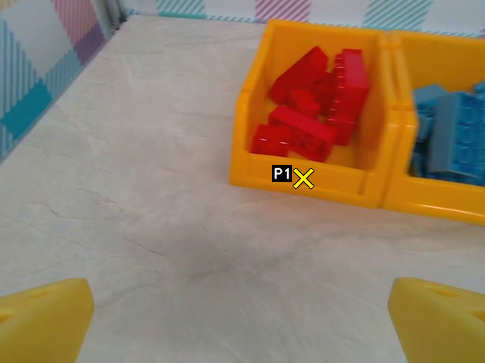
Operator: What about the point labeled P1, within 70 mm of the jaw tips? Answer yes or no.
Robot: No.
